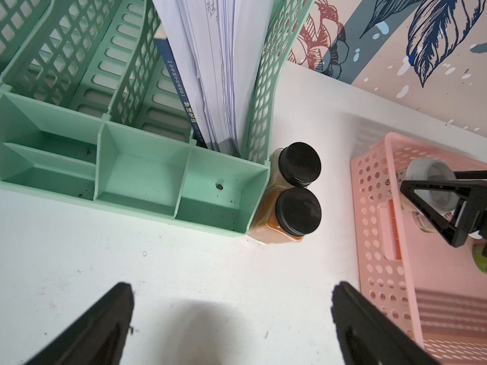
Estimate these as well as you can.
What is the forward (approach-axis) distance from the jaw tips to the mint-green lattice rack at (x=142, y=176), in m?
About 0.156 m along the axis.

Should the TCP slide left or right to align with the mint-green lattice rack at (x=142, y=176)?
It's left for the mint-green lattice rack at (x=142, y=176).

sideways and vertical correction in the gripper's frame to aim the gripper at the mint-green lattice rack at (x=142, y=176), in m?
Move the gripper 0.104 m left and 0.033 m down.

